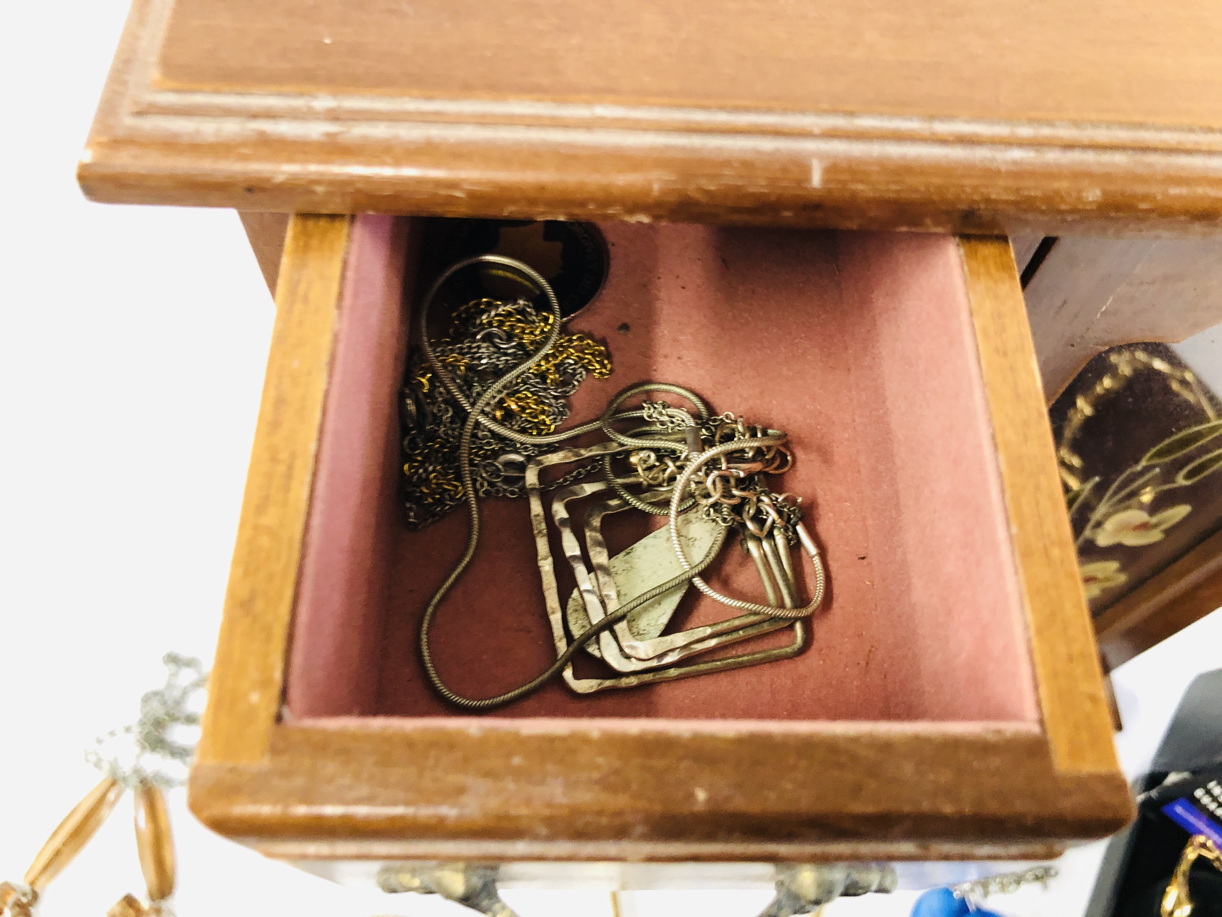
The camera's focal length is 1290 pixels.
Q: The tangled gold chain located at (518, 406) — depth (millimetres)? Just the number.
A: 343
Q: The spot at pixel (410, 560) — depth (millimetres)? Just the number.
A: 323
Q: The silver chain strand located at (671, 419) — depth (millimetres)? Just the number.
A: 340
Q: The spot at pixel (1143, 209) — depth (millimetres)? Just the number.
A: 262
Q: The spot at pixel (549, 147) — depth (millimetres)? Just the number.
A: 258
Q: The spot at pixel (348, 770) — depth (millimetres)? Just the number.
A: 227
